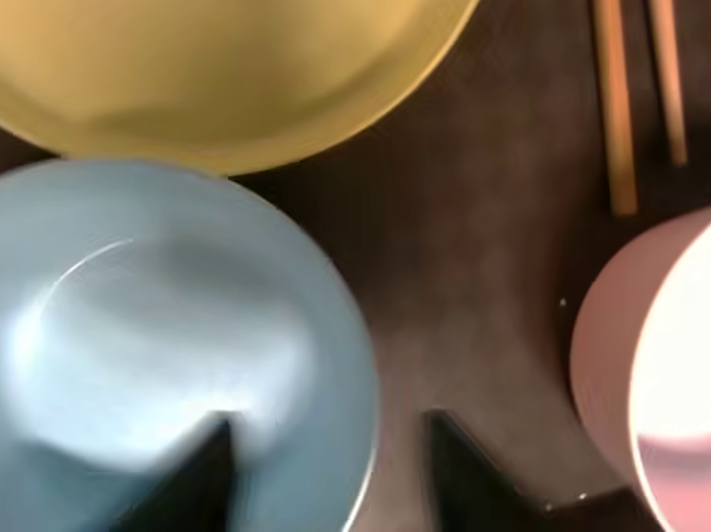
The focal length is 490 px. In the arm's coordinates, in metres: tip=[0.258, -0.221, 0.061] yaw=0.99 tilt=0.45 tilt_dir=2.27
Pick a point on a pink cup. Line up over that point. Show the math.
Pink cup: at (705, 339)
Spot straight below the gripper: (301, 374)
Offset right in the image ≈ 0.146 m
Offset up in the image ≈ 0.006 m
Image right, in the arm's axes = (cos(yaw), sin(yaw)) = (cos(0.99), sin(0.99)) = (0.549, 0.836)
Image up, in the arm's axes = (-sin(yaw), cos(yaw)) = (-0.836, 0.549)
Move = offset right · image right + offset up · image up = 0.146 · (0.549, 0.836) + 0.006 · (-0.836, 0.549) = (0.075, 0.125) m
Target = tip + move = (0.258, -0.221) + (0.075, 0.125) = (0.333, -0.096) m
Length of the move = √(0.075² + 0.125²) = 0.146 m
Lined up to begin with (within 0.02 m)? 0.146 ≥ 0.02, so no
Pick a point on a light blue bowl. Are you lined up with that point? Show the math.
Light blue bowl: at (114, 339)
Spot straight below the gripper: (301, 374)
Offset right in the image ≈ -0.057 m
Offset up in the image ≈ 0.008 m
Image right, in the arm's axes = (cos(yaw), sin(yaw)) = (cos(0.99), sin(0.99)) = (0.549, 0.836)
Image up, in the arm's axes = (-sin(yaw), cos(yaw)) = (-0.836, 0.549)
Move = offset right · image right + offset up · image up = -0.057 · (0.549, 0.836) + 0.008 · (-0.836, 0.549) = (-0.038, -0.043) m
Target = tip + move = (0.258, -0.221) + (-0.038, -0.043) = (0.220, -0.264) m
Length of the move = √((-0.038)² + (-0.043)²) = 0.057 m
Lined up (within 0.02 m)? 0.057 ≥ 0.02, so no
